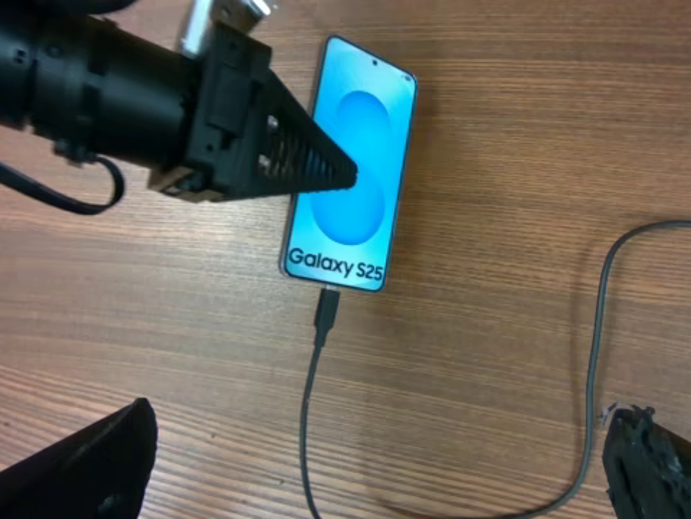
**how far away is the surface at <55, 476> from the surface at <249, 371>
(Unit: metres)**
0.291 meters

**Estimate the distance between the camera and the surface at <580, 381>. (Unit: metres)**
0.284 meters

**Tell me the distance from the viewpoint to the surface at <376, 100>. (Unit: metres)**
0.292 meters

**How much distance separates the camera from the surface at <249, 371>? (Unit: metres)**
0.354 meters

